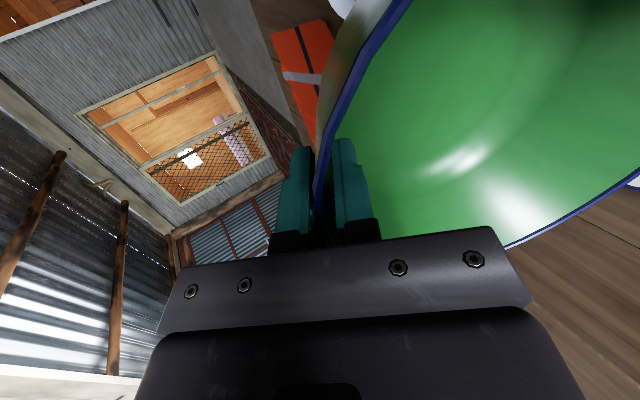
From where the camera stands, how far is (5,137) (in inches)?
91.89

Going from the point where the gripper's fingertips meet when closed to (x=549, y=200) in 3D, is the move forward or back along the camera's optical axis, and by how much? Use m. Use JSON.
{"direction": "forward", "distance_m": 0.029}

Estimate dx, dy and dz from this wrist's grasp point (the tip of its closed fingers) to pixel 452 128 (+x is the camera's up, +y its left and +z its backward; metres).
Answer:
(0.038, -0.096, -0.049)

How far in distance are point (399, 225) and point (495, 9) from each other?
13.7 cm

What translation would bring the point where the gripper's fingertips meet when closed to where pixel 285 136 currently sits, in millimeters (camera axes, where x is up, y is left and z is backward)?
(597, 338, -2144)

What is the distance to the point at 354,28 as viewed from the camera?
0.245 ft

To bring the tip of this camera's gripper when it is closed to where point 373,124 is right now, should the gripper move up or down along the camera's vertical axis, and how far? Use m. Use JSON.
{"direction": "up", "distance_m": 0.035}

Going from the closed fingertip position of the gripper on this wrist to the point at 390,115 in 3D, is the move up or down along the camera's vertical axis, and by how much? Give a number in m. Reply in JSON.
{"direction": "up", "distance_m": 0.040}

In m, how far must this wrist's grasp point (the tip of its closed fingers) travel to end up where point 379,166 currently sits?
0.07

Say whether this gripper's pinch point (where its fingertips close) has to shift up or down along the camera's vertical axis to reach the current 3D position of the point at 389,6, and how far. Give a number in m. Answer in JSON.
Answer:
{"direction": "up", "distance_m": 0.024}

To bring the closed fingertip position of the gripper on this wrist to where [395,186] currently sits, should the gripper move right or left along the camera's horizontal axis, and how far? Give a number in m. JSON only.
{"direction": "right", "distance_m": 0.057}

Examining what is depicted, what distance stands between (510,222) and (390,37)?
15.0 centimetres

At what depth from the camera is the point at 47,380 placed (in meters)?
1.46

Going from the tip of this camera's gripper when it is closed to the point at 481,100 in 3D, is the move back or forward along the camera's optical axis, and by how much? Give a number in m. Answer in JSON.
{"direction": "forward", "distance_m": 0.037}

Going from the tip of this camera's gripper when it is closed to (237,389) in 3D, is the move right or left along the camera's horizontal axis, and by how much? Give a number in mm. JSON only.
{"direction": "left", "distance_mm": 23}

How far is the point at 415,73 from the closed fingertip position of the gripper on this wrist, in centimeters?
8.1

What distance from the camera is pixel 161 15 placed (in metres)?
2.63

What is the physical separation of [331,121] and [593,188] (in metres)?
0.18

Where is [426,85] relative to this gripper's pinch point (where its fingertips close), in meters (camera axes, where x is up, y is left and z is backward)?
(0.056, -0.063, -0.019)

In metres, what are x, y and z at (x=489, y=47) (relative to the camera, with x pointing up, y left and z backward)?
(0.092, -0.102, -0.141)
